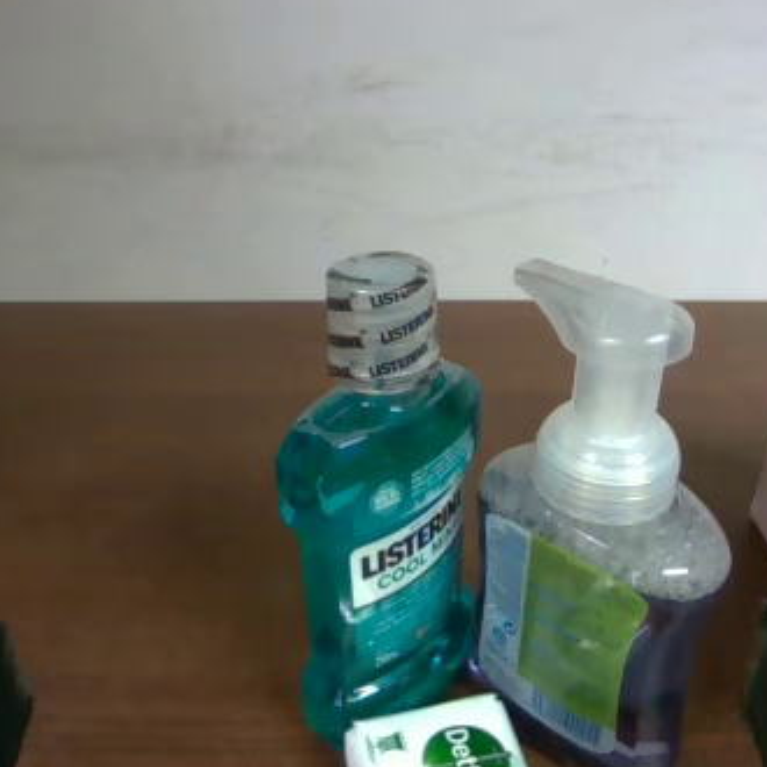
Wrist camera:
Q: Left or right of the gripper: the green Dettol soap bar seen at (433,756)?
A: Confirmed: right.
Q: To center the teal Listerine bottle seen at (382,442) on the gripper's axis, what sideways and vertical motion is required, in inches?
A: To line the gripper up with the teal Listerine bottle seen at (382,442) in its own frame, it should move 0.1 in to the left and 1.4 in down.
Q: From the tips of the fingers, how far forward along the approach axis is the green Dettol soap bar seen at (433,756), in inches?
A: The green Dettol soap bar seen at (433,756) is 3.6 in ahead.
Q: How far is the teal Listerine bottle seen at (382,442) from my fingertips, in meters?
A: Estimated at 0.121 m.
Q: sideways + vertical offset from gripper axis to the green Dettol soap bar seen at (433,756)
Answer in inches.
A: Aligning the claw with the green Dettol soap bar seen at (433,756) in the gripper's frame takes 0.5 in to the right and 5.4 in down.
